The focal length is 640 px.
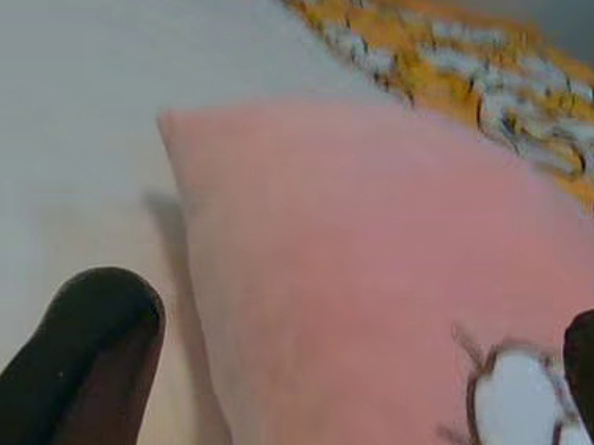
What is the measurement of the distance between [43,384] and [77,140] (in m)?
0.483

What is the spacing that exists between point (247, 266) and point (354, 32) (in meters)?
0.823

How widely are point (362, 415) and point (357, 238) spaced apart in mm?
85

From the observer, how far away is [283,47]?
90.2cm

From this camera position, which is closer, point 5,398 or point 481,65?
point 5,398

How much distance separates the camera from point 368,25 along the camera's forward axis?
1.102m

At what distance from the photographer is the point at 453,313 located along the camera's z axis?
22.1 centimetres

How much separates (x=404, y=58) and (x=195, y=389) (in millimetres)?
775

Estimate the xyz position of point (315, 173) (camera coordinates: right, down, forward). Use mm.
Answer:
(9, -23, 309)

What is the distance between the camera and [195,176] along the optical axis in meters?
0.380

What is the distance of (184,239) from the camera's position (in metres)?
0.447

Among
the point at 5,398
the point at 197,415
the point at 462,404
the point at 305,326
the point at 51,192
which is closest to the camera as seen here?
the point at 5,398

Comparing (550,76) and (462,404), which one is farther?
(550,76)

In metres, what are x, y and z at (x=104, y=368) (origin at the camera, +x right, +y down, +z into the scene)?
(-0.023, 0.018, 0.077)

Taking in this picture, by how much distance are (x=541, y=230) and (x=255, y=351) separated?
0.135 meters

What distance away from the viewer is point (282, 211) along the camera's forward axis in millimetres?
295

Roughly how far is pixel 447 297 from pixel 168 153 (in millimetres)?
245

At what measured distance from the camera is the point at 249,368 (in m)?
0.250

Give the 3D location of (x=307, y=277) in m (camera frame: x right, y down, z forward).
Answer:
(0.004, 0.022, 0.253)

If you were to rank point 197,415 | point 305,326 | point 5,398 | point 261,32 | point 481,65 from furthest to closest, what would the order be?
point 481,65 → point 261,32 → point 197,415 → point 305,326 → point 5,398

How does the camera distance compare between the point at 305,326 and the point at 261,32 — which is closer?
the point at 305,326

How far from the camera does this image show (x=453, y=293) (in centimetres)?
23.0

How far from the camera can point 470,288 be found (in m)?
0.234
